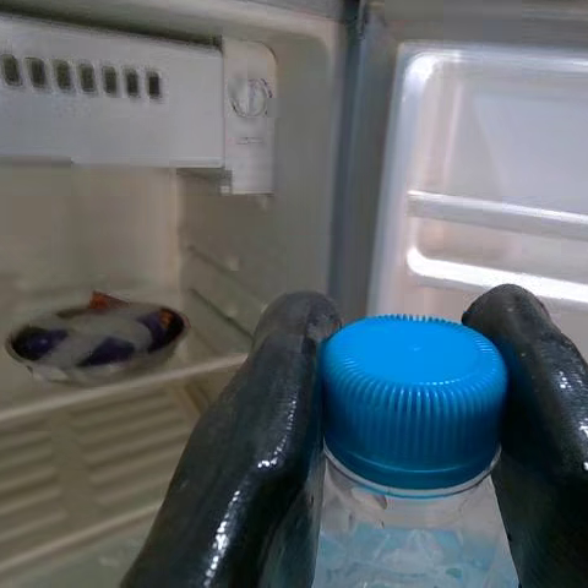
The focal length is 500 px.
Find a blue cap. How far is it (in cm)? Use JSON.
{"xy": [415, 385], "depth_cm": 6.7}
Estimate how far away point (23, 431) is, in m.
0.599
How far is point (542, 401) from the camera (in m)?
0.066
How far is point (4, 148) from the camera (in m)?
0.346
